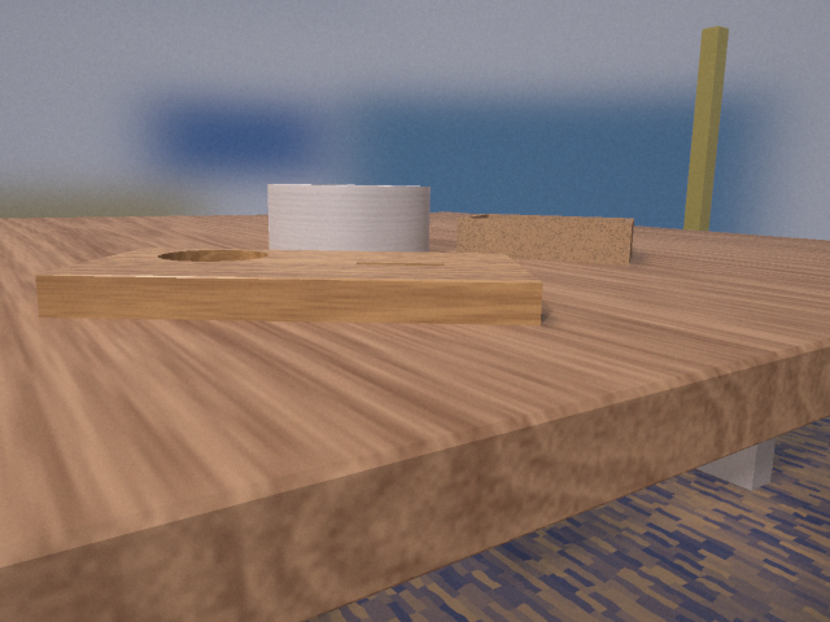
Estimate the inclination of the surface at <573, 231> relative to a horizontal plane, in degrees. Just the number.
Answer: 90
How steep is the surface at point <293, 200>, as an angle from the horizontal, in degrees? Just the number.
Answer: 90
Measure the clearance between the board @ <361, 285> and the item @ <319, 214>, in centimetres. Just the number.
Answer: 7
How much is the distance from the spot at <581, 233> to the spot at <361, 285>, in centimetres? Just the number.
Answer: 24
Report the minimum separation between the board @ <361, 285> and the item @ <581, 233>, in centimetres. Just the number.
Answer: 12
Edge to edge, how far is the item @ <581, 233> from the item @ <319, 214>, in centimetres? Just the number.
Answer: 2
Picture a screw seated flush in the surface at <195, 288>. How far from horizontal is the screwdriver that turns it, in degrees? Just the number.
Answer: 0
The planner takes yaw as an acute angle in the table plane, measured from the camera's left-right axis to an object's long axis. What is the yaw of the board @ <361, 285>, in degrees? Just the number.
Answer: 0
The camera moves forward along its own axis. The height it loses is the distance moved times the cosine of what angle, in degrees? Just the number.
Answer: 79
